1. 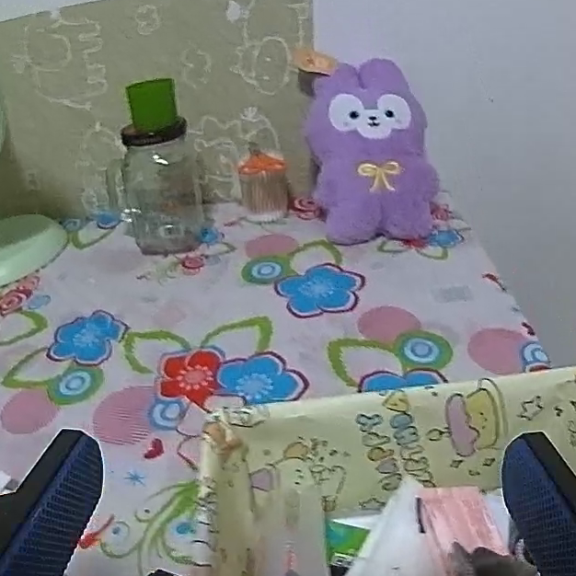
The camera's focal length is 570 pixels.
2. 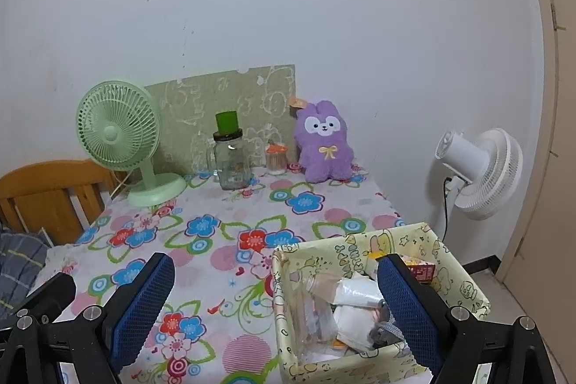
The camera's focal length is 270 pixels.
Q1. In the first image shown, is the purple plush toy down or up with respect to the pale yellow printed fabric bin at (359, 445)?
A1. up

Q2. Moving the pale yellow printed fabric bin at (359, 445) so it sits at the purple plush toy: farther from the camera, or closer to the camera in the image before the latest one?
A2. farther

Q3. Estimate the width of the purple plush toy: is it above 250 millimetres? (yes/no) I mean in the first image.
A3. no

